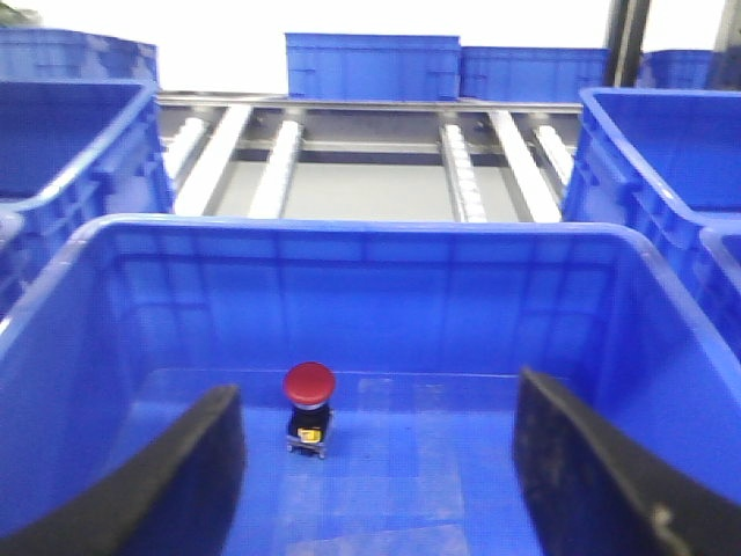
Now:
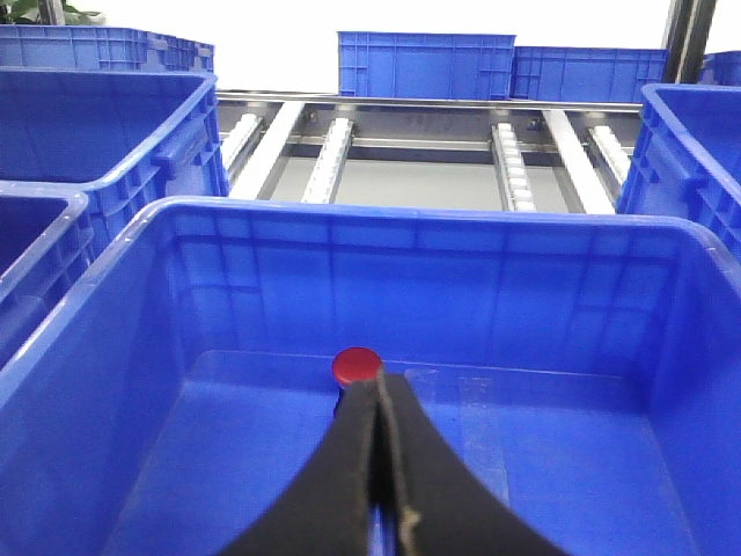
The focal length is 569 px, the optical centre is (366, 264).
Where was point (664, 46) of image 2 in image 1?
[604, 44]
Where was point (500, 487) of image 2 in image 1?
[455, 494]
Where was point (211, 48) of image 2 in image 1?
[154, 48]
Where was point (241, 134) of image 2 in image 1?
[187, 140]
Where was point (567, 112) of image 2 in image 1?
[513, 114]
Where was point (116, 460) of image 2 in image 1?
[61, 492]
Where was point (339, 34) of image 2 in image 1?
[287, 35]
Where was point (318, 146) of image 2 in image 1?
[268, 151]
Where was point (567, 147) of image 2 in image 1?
[513, 149]
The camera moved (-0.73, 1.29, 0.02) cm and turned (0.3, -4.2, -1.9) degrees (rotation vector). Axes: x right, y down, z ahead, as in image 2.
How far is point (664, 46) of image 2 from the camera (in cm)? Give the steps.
In image 1: (604, 44)
Lens distortion: small
Corrected for the turn = (604, 44) rotated by (-0.3, 4.2, 1.9) degrees = (662, 49)
Disparity in y = 49 - 46 = 3 px, too small to triangulate
Depth ≈ 182.2 cm
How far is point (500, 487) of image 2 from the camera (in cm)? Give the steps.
In image 1: (455, 494)
Lens distortion: small
Corrected for the turn = (455, 494) rotated by (-0.3, 4.2, 1.9) degrees = (491, 504)
Disparity in y = 504 - 487 = 17 px
Pixels from centre = 504 - 264 = 240 px
Depth = (focal length * move down - pixels from centre * move ahead) / disparity = (569 * 1.29 - 240 * 0.02) / 17 = (734.01 - 4.8) / 17 = 729.21 / 17 = 42.9 cm
